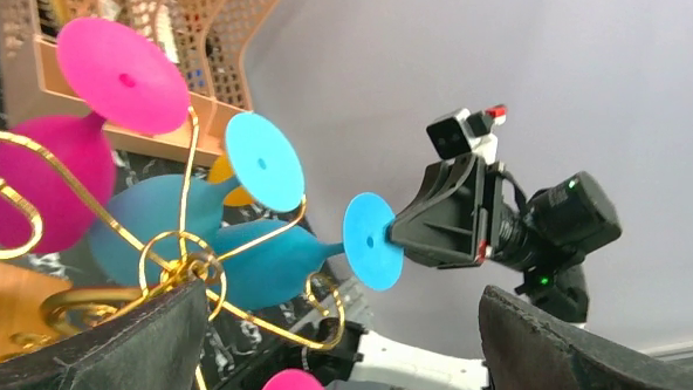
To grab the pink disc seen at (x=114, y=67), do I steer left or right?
Left.

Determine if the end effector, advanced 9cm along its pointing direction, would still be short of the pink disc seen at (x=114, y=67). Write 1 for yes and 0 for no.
1

